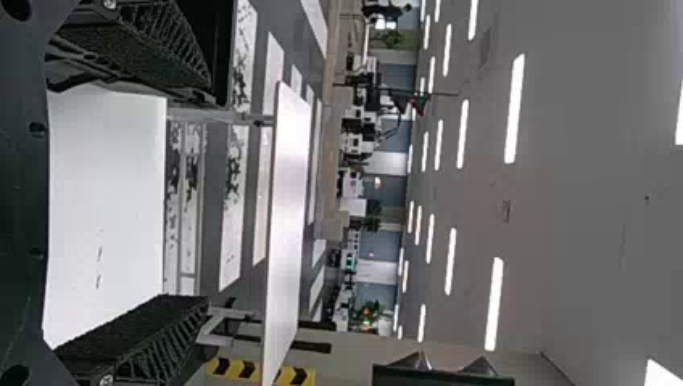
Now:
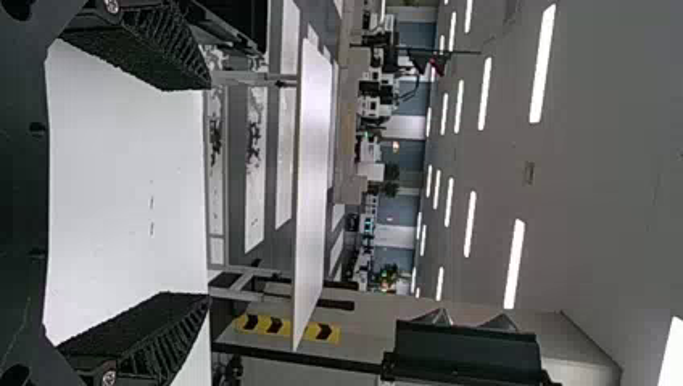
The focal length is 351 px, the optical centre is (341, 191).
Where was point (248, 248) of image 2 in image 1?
[223, 286]
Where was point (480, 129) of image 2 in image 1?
[459, 167]
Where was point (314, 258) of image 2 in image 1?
[289, 296]
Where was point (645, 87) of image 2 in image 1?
[607, 134]
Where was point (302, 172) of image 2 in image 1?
[275, 211]
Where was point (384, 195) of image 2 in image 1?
[366, 230]
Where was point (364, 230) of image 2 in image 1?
[346, 266]
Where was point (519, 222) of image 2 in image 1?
[498, 260]
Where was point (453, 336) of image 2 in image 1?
[433, 382]
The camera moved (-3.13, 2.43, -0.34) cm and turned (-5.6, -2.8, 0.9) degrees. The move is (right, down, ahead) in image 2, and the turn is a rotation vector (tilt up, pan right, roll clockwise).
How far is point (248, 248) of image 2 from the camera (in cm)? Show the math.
Same point in image 1: (223, 286)
Lens distortion: small
Corrected for the turn = (223, 286) rotated by (5.6, 2.8, -0.9) degrees = (245, 251)
Disparity in x = 245 - 248 = -3 px, too small to triangulate
Estimated depth ≈ 282.4 cm
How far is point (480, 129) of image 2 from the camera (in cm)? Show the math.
Same point in image 1: (459, 167)
Lens distortion: small
Corrected for the turn = (459, 167) rotated by (5.6, 2.8, -0.9) degrees = (479, 129)
Disparity in x = 479 - 480 = -1 px, too small to triangulate
Estimated depth ≈ 651.3 cm
